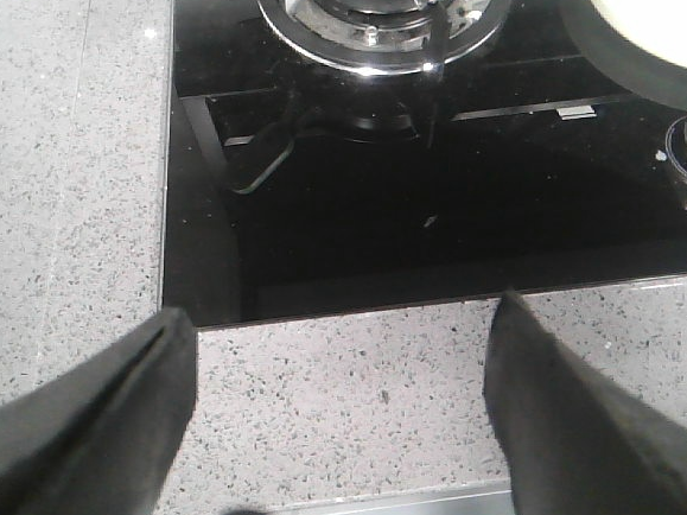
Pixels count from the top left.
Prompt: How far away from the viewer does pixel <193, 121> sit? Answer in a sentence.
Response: Relative to the camera, pixel <193, 121> sits at a depth of 35.6 cm.

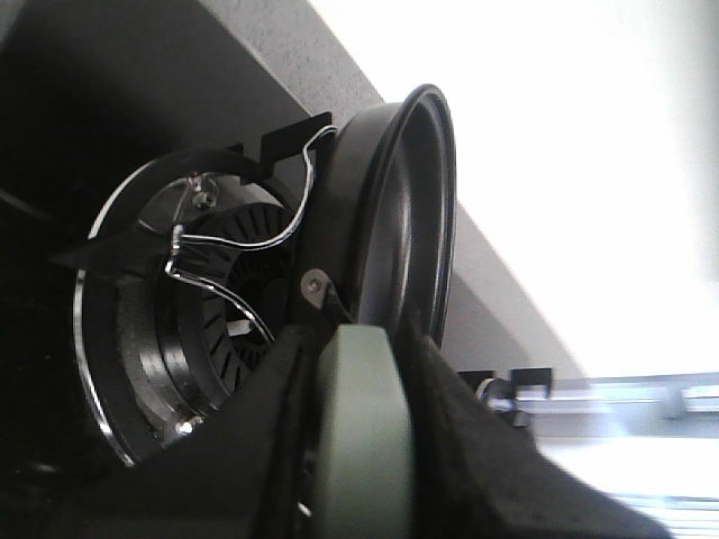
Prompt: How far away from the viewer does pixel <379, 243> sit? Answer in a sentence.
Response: Relative to the camera, pixel <379, 243> sits at a depth of 30.5 cm.

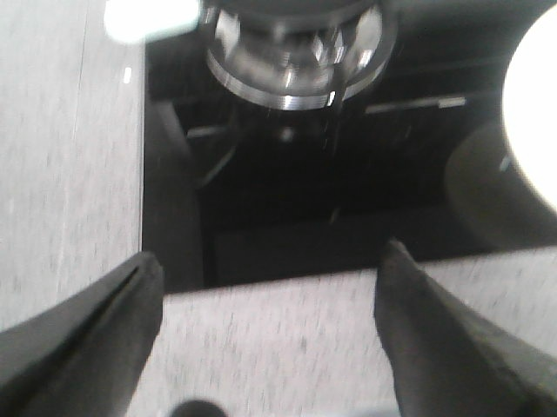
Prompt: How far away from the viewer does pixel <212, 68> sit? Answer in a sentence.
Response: Relative to the camera, pixel <212, 68> sits at a depth of 38.9 cm.

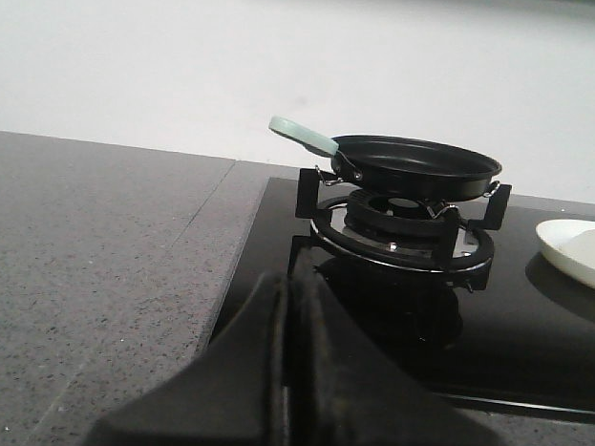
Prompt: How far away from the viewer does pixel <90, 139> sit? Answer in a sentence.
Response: Relative to the camera, pixel <90, 139> sits at a depth of 73.5 cm.

